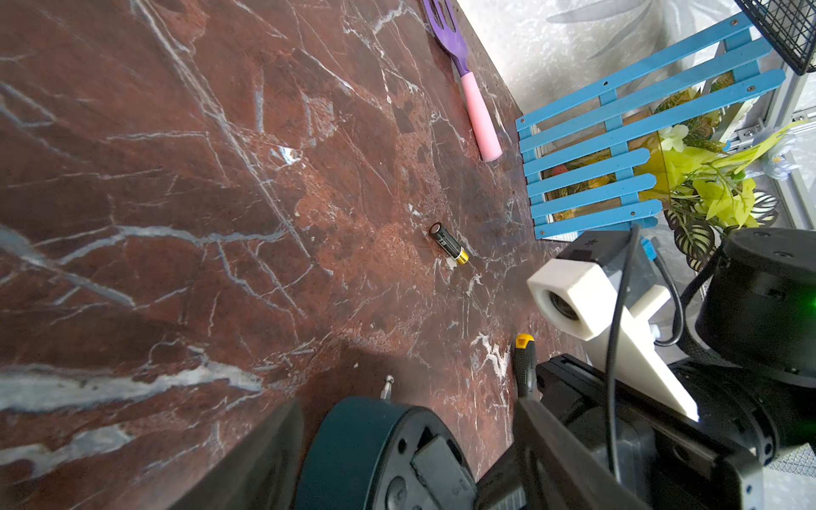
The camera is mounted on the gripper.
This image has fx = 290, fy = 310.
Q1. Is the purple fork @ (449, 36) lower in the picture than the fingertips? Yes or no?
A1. No.

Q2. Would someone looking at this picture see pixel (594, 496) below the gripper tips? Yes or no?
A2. Yes.

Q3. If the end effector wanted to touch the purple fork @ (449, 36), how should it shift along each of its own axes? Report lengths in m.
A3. The gripper should go 0.052 metres to the right, 0.152 metres up and 0.358 metres forward.

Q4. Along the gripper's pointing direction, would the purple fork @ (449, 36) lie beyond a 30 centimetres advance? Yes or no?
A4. yes

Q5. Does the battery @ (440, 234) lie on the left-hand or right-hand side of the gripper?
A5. Right, as far as I can tell.

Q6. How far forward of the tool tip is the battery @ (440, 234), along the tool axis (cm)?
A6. 17.3 centimetres in the pointing direction.

